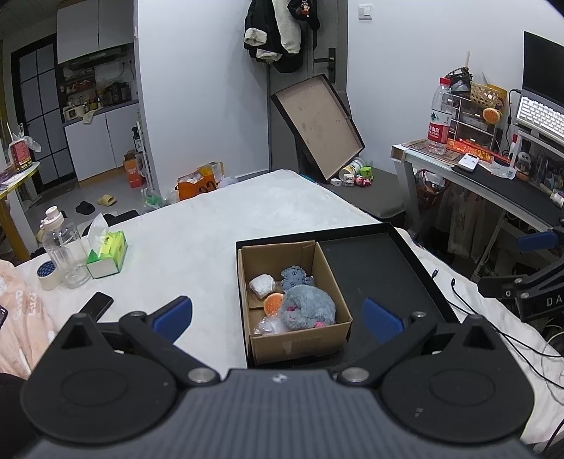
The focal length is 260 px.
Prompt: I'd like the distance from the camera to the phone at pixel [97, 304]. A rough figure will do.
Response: 50 centimeters.

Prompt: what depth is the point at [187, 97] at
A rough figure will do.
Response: 149 centimeters.

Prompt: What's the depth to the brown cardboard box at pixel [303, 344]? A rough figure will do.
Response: 37 centimeters.

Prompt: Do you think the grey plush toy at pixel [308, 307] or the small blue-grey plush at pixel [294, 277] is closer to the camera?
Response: The grey plush toy.

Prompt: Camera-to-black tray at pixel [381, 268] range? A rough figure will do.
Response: 58 centimeters.

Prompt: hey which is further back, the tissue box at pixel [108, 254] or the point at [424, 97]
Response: The point at [424, 97].

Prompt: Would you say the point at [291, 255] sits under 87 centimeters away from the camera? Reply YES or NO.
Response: YES.

